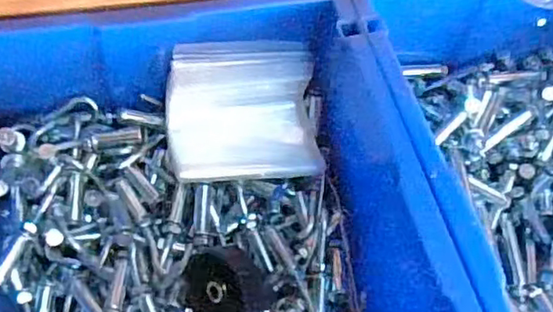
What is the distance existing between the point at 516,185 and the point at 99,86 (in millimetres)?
348

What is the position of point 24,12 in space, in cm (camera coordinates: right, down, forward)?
(-17.5, -9.9, 41.0)

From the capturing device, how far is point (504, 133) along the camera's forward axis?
503 mm

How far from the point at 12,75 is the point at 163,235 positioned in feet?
0.51

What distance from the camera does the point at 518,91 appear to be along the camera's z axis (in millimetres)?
516

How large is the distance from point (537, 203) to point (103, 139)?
0.35m

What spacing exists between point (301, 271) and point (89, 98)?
20.6 centimetres

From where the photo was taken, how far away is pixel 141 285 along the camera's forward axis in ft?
1.33

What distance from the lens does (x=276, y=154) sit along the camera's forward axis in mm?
470

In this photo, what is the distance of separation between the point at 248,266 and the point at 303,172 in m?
0.08

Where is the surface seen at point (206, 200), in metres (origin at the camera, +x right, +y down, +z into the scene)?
(-0.052, 0.032, 0.438)

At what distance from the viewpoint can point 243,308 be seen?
16.68 inches

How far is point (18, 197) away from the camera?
0.42 metres

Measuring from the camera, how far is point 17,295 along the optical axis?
1.336ft

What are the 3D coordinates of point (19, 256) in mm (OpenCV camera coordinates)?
(-178, 70, 410)

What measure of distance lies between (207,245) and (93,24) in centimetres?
18.3

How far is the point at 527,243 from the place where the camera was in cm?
51.7

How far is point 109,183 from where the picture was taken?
17.51 inches
